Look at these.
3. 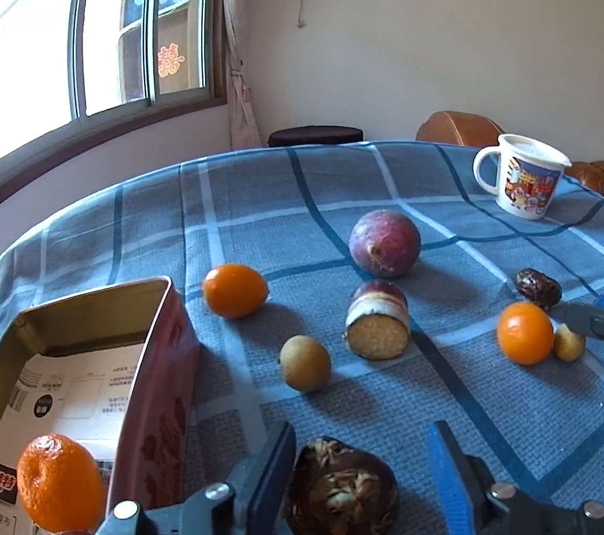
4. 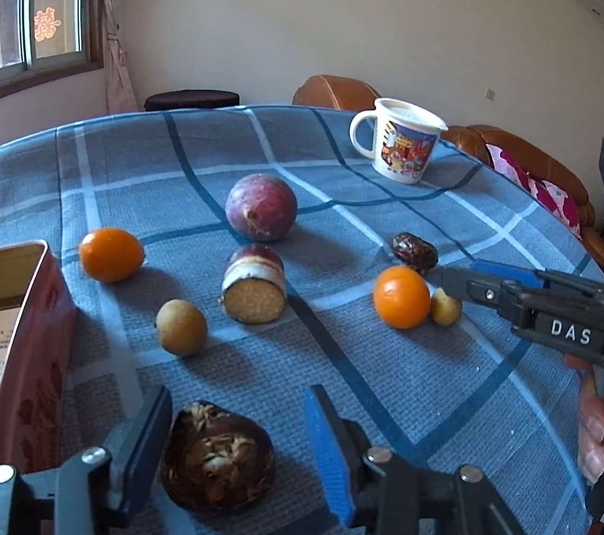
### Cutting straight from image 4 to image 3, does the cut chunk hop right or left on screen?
right

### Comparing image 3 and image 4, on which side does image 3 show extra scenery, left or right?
left

